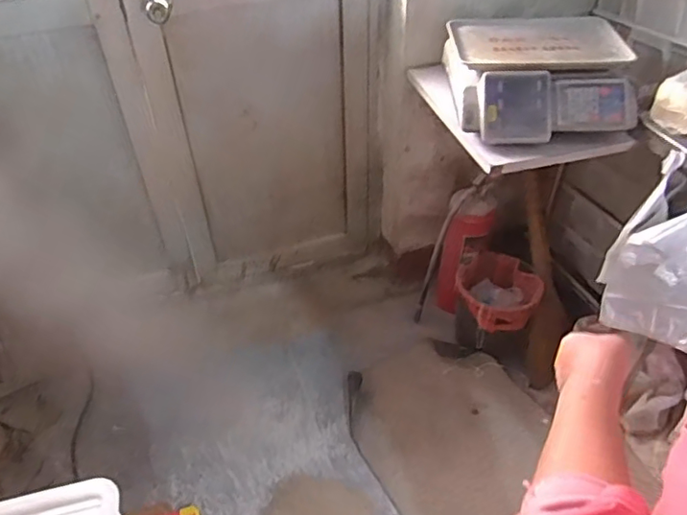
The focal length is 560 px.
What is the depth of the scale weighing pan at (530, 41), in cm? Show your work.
Edge pixels: (455, 46), (626, 42)
Real span: about 35.2 cm
Apparent span = sqrt((626 - 455)^2 + (46 - 42)^2) = 171 px
Depth = focal length * real span / apparent span = 560 * 35.2 / 171 = 115.3 cm
